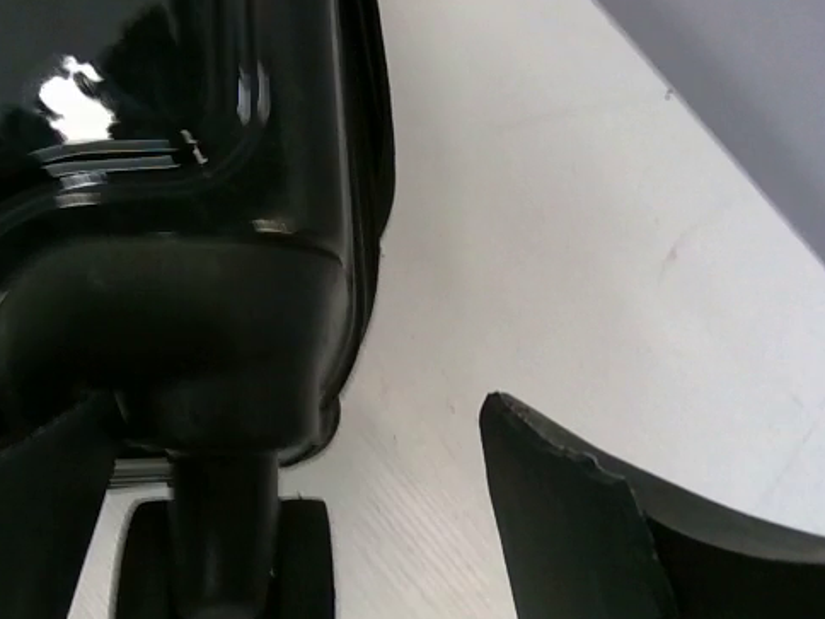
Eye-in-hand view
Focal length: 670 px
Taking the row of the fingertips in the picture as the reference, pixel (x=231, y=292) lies above it.
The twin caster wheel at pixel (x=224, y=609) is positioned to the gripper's left.
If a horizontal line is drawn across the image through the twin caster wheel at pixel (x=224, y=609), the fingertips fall above it.
